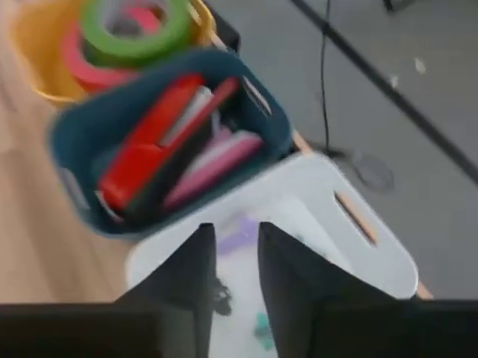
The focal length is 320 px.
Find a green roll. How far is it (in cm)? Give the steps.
Location: (113, 50)
Edges: (83, 33), (189, 33)
Apparent size = 189 - 83 = 106 px
True size: about 11.3 cm
Distance = focal length * true size / apparent size = 320 * 11.3 / 106 = 34.1 cm
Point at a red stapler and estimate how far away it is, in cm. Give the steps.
Location: (169, 137)
Edges: (139, 122), (193, 158)
Apparent size = sqrt((193 - 139)^2 + (158 - 122)^2) = 65 px
True size: about 6.1 cm
Distance = focal length * true size / apparent size = 320 * 6.1 / 65 = 30.0 cm
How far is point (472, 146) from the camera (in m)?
1.341
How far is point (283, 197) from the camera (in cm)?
34.1
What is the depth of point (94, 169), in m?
0.347
